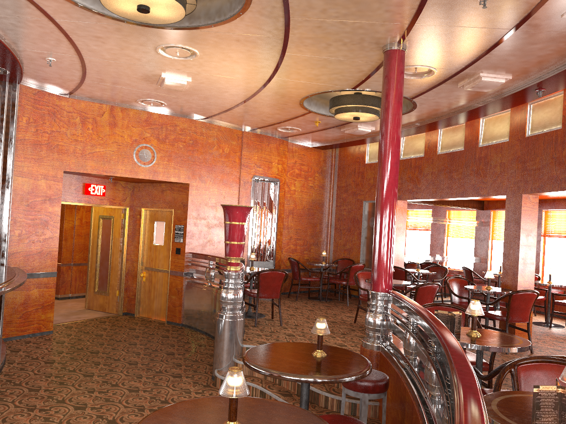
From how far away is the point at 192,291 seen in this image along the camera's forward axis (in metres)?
8.23

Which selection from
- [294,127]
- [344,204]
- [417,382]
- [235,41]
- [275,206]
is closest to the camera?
[417,382]

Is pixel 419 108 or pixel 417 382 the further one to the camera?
pixel 419 108

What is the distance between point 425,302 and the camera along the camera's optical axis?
6.29 metres

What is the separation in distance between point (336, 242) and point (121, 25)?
7.27 metres

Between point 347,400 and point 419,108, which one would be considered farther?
point 419,108

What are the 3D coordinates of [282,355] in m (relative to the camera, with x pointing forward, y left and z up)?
(3.23, 0.01, -0.90)

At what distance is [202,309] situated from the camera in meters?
7.99

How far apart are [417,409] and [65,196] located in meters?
6.71

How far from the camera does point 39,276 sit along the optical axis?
7.12 metres

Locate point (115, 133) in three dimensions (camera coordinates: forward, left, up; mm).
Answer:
(7754, 2654, 1345)

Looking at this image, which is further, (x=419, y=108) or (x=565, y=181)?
(x=419, y=108)

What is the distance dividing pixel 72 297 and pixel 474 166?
8336 mm

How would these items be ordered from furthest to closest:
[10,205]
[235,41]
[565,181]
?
[10,205]
[565,181]
[235,41]

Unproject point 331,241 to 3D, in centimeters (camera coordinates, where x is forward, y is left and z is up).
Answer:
(1104, -109, -51)

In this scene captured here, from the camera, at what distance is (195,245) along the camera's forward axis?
8.53 metres

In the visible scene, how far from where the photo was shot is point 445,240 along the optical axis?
10.4m

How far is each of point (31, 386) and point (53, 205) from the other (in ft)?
9.97

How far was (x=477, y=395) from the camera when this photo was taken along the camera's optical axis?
5.56 feet

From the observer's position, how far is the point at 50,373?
5.52 meters

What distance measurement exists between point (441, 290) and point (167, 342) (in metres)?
5.40

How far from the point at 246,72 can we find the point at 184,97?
1.73 m

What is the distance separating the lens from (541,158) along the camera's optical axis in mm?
6430
